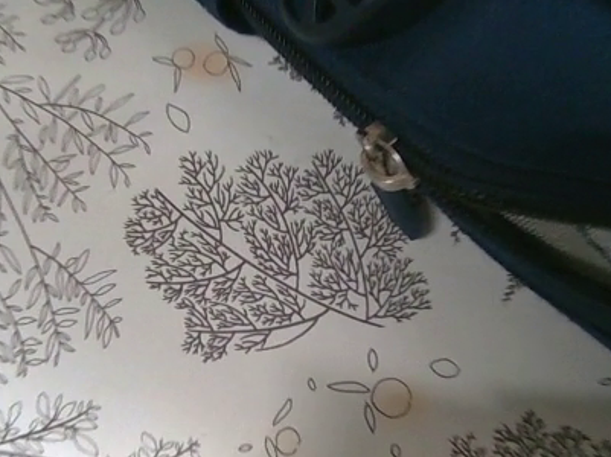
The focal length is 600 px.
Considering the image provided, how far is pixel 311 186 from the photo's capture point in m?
0.147

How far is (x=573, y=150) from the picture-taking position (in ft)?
0.294

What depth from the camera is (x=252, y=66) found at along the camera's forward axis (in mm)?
157

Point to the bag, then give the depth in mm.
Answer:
(555, 52), 89 mm

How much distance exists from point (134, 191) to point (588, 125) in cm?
10.7

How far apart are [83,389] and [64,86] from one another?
8.0 centimetres

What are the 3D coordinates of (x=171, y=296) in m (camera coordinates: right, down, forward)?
(-0.033, 0.017, 0.145)

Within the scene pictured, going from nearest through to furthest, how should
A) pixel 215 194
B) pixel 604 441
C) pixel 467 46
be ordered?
pixel 467 46 → pixel 604 441 → pixel 215 194

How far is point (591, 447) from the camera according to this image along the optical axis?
12.6cm

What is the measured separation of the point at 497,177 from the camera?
96 mm

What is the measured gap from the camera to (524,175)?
0.094m

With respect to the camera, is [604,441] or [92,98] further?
[92,98]

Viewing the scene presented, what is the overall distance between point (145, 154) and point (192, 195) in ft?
0.056

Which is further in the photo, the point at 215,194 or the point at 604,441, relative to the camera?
the point at 215,194

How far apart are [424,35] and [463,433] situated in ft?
0.276

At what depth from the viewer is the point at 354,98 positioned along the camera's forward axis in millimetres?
112

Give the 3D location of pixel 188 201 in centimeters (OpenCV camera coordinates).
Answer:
(-2.9, -0.7, 15.0)

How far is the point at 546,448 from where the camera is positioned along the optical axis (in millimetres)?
127
